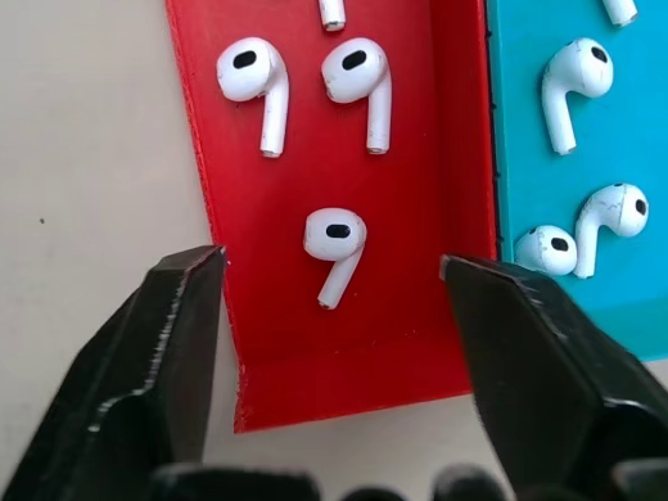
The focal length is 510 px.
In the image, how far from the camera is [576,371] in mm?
66

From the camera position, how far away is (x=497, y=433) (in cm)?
8.5

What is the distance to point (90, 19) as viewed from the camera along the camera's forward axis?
13.0 cm

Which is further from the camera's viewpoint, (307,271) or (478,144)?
(307,271)

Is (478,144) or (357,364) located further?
(357,364)

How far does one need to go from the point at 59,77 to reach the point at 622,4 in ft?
0.500

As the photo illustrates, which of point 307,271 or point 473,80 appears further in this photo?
point 307,271

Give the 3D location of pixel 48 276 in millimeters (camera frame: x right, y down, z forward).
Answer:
(-85, 8, 146)

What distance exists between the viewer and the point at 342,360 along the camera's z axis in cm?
15.4

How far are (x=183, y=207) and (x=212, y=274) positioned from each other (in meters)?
0.061

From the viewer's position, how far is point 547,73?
5.58 inches

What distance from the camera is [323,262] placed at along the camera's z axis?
0.151 metres

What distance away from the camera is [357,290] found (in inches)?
6.08

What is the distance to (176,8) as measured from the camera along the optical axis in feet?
0.423

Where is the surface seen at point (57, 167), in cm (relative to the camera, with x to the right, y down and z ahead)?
(-7.8, -2.3, 13.8)

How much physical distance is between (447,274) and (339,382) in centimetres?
4.7

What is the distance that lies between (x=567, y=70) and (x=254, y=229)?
95mm

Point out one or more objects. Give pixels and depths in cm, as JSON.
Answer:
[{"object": "teal tray", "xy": [660, 159], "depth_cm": 15.3}, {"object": "red tray", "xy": [279, 312], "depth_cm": 15.4}]
